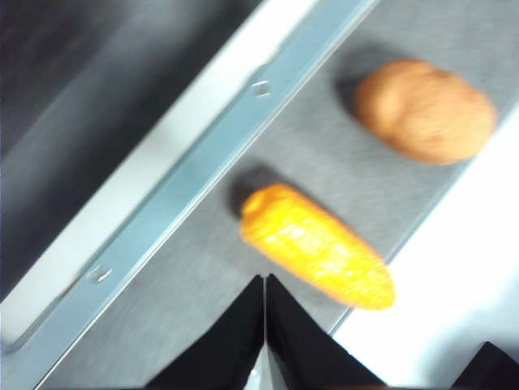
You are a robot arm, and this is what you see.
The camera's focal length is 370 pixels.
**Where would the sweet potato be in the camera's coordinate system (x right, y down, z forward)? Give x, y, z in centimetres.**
[9.4, -5.0, 21.7]

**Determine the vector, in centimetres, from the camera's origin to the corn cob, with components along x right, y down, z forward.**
[3.1, 3.2, 22.6]

